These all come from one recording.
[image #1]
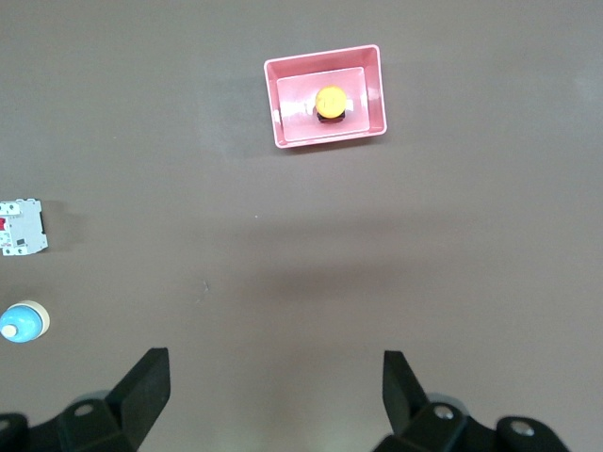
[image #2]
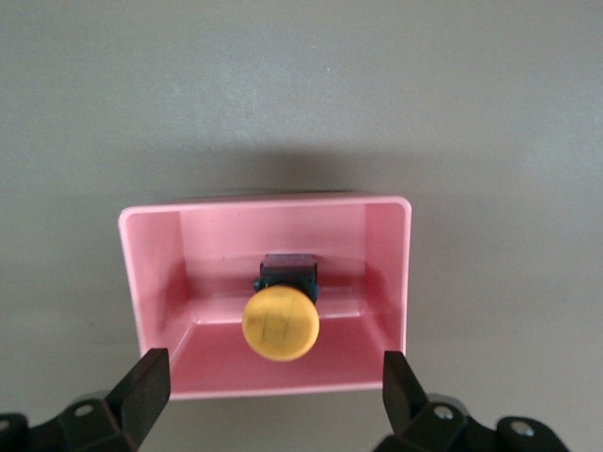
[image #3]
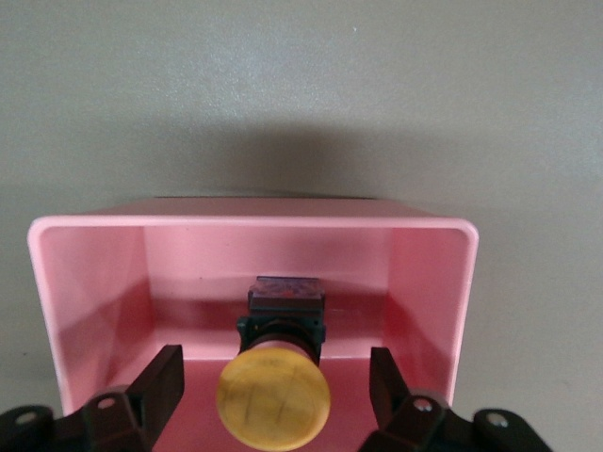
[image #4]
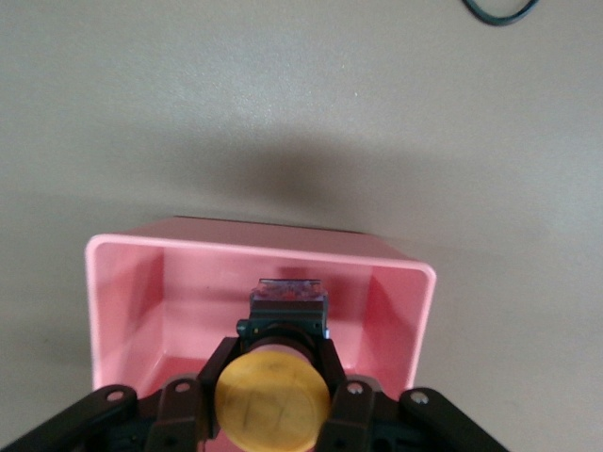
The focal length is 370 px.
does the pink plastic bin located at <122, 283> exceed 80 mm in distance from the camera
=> yes
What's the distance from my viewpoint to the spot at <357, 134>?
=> roughly 209 mm
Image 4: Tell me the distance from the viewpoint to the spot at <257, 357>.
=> roughly 127 mm
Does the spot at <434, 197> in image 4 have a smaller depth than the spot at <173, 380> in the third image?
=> no
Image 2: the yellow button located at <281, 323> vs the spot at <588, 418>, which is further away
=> the spot at <588, 418>
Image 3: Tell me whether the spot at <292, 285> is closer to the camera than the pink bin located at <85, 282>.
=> no
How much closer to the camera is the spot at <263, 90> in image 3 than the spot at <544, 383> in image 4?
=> 86 mm
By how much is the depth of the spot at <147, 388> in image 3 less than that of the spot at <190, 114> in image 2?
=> 116 mm
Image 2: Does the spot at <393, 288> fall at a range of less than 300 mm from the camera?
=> yes
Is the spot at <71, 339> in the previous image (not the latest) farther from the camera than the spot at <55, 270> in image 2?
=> no
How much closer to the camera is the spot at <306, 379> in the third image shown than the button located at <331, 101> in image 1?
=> 330 mm
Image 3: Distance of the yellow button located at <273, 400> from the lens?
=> roughly 119 mm
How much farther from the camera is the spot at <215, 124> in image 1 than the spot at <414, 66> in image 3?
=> 359 mm
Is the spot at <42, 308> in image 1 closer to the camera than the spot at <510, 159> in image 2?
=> no
